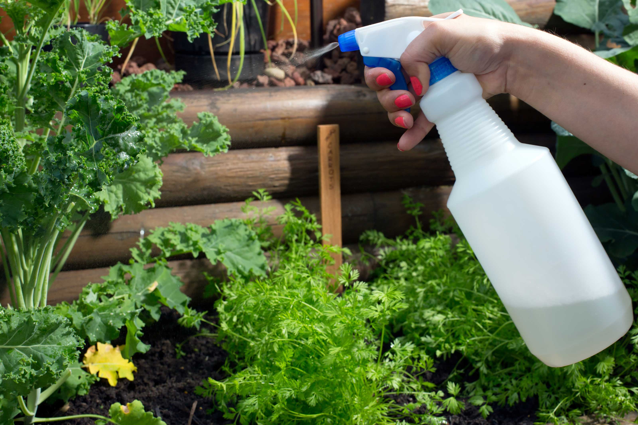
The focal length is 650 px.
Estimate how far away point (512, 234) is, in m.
0.415
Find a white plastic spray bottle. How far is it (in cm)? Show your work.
Location: (512, 211)
Edge pixels: (390, 20), (602, 349)
Size in pixels = √((602 − 390)² + (349 − 20)²) = 391 px
True size ≈ 25.1 cm
Distance = focal length × true size ÷ size in pixels = 650 × 25.1 ÷ 391 = 41.7 cm
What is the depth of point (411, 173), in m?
0.834
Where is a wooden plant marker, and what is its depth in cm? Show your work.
Location: (330, 190)
Edge pixels: (327, 124), (337, 291)
Size in pixels = √((337 − 327)² + (291 − 124)²) = 167 px
True size ≈ 19.2 cm
Distance = focal length × true size ÷ size in pixels = 650 × 19.2 ÷ 167 = 74.7 cm
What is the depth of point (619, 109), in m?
0.424
